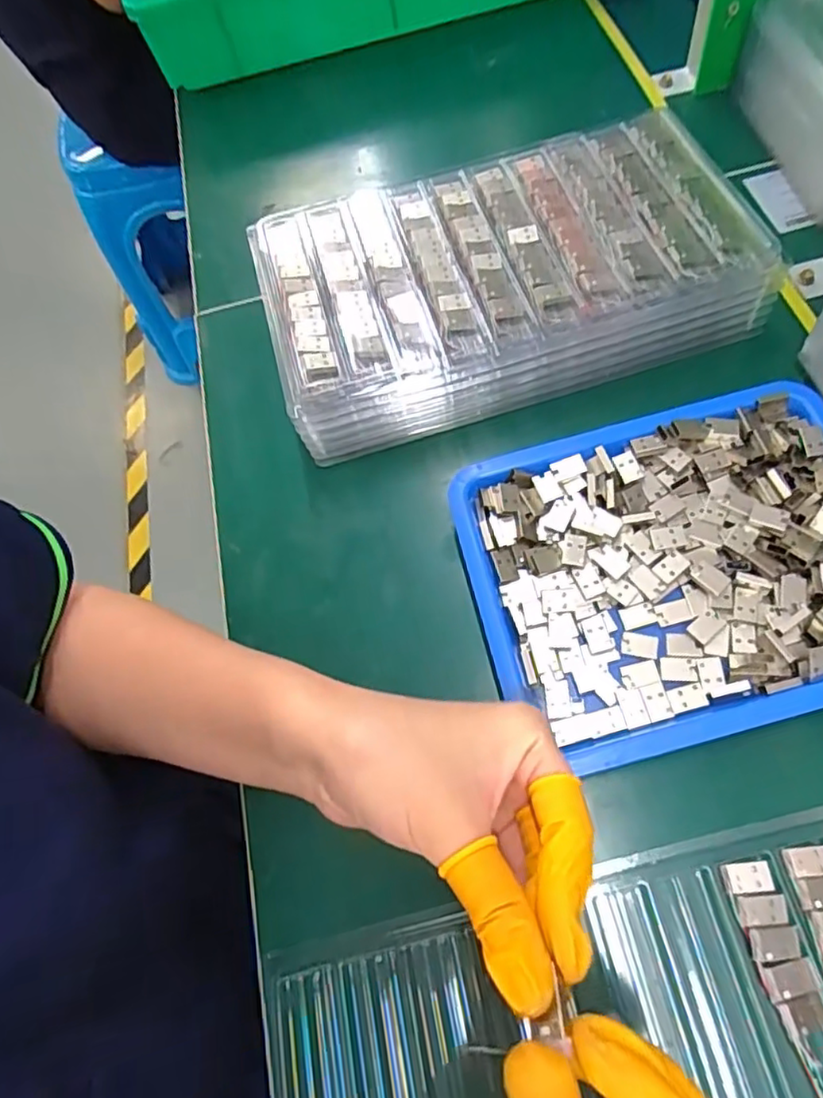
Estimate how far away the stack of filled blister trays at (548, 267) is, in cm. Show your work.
Endpoints: (276, 363), (764, 224)
True size ≈ 32.9 cm
Size in the image = √((764 - 276)² + (363 - 224)²) = 507 px
Focal length ≈ 630 px
Distance from the camera = focal length × true size / size in the image = 630 × 32.9 / 507 = 40.9 cm
